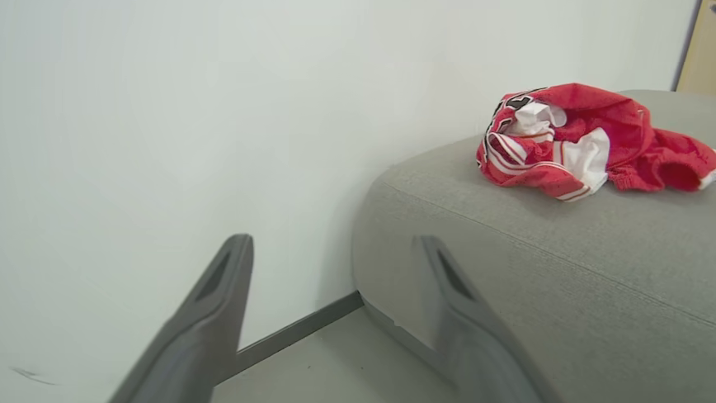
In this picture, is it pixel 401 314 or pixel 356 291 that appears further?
pixel 356 291

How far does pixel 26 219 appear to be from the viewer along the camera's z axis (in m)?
0.415

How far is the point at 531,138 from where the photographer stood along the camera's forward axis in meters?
0.512

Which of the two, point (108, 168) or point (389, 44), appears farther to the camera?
point (389, 44)

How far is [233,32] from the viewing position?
47.9cm

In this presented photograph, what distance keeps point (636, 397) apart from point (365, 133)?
0.475 metres

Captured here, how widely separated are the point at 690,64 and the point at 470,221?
1.473 m

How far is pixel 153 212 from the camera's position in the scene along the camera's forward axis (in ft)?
1.637

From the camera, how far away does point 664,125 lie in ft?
2.286

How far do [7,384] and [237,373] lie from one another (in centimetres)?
30.9

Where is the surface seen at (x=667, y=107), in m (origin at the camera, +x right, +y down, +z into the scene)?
(0.603, -0.182, 0.796)

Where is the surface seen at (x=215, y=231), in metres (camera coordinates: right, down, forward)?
(-0.197, 0.043, 0.562)

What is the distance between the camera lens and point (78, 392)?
20.44 inches

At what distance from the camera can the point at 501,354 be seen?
70 mm

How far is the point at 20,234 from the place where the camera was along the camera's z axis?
16.36 inches

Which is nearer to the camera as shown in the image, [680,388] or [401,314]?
[680,388]

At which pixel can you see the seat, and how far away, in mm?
(638,276), 387 mm

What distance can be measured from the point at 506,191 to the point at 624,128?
0.164 meters
